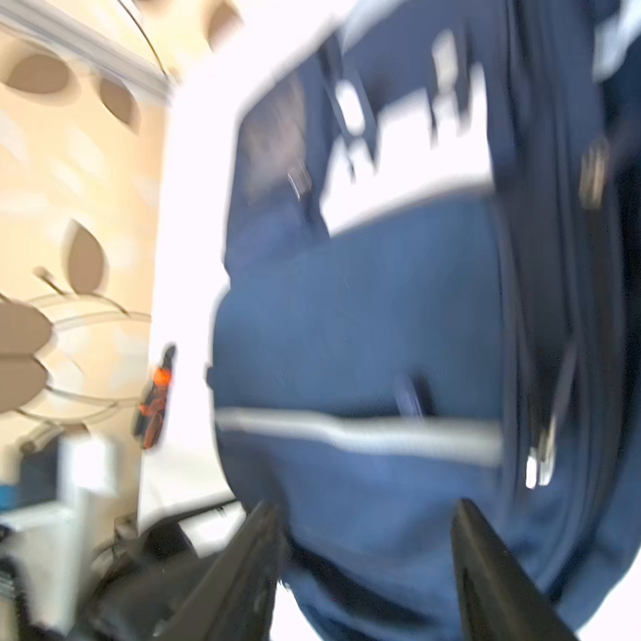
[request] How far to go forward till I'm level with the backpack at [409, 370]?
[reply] The approach-axis offset between the TCP and the backpack at [409, 370] is 0.08 m.
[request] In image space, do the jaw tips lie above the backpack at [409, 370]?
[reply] No.
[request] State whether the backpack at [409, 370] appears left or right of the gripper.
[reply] Measured against the claw, the backpack at [409, 370] lies right.
